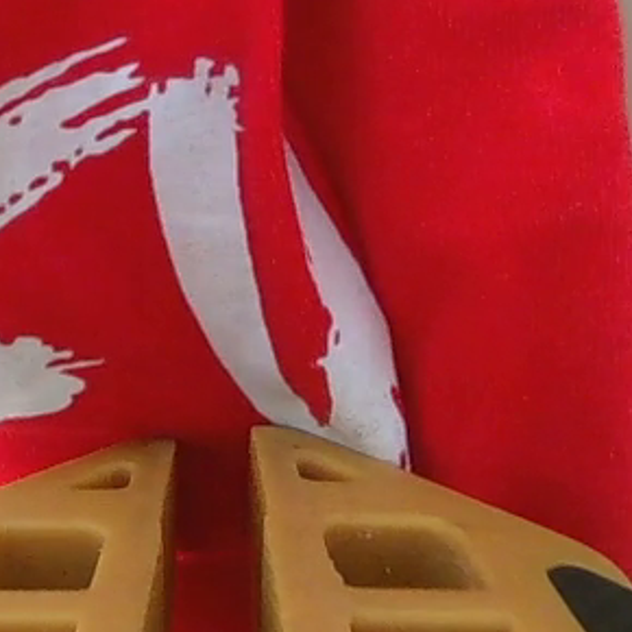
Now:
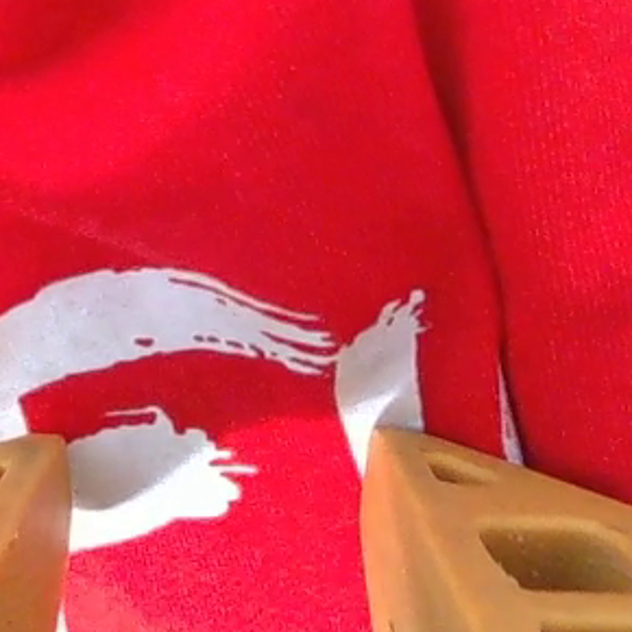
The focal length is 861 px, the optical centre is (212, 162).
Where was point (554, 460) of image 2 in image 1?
moved
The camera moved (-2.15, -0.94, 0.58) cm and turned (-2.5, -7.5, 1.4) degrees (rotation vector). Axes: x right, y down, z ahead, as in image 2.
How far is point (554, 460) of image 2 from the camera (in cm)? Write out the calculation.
Match in image 1: it moved, so can't triangulate
Estimated depth: about 8.1 cm
